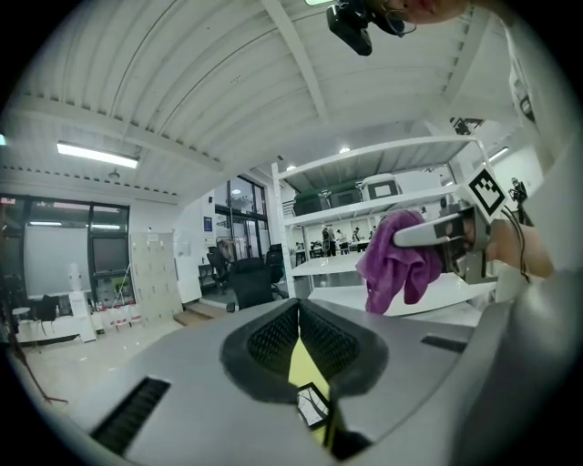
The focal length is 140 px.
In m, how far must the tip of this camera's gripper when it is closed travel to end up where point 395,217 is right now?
0.181

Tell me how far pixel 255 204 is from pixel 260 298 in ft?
18.945

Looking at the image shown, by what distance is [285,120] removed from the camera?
1.619 meters

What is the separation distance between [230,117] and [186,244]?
2996mm

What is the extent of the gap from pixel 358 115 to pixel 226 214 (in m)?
4.930

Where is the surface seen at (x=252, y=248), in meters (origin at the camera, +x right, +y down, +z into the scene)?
(-1.817, 0.714, 5.960)

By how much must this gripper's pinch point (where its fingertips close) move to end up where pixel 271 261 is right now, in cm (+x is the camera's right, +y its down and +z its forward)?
(-48.1, 59.4, 282.5)

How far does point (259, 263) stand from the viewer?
5.828 feet

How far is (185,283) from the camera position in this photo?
8.369 feet

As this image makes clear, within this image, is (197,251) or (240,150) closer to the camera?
(240,150)

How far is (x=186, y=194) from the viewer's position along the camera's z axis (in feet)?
9.463

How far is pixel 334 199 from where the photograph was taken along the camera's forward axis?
45.73 inches

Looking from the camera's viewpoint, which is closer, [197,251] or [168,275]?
[168,275]

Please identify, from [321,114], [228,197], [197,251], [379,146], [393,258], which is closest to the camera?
[393,258]

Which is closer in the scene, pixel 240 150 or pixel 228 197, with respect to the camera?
pixel 240 150

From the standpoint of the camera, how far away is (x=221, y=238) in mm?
4372

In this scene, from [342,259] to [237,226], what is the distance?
492.7 centimetres

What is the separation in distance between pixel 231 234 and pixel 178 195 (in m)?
2.345

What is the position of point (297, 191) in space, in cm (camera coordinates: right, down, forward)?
(4.7, -50.6, 167.9)

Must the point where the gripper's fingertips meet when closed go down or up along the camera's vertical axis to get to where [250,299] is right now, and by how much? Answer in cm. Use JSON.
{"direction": "down", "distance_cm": 78.8}

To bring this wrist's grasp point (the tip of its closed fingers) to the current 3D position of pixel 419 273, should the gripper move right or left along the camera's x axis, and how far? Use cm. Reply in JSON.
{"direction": "right", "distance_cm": 18.8}

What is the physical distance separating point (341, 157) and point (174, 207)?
401.5cm

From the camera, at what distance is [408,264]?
0.558ft

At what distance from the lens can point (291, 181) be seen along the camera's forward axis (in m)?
1.362

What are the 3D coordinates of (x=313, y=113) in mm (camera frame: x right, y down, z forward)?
(275, -1629, 1532)

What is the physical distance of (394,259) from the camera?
0.612 ft

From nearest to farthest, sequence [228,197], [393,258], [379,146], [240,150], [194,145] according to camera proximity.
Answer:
[393,258]
[379,146]
[194,145]
[240,150]
[228,197]
